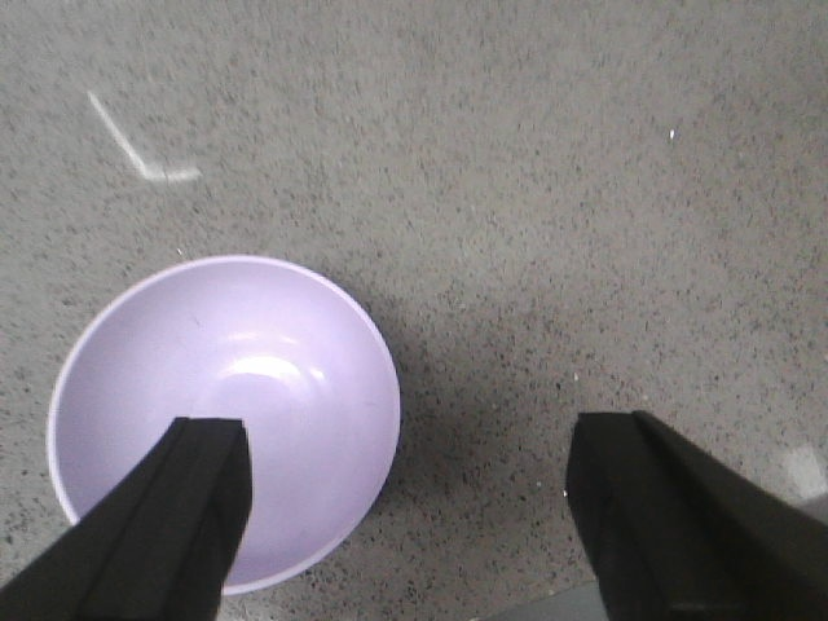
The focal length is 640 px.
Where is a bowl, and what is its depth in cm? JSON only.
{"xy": [251, 339], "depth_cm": 30.0}
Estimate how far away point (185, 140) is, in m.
0.356
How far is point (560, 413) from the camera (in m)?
0.330
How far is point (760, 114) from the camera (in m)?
0.425
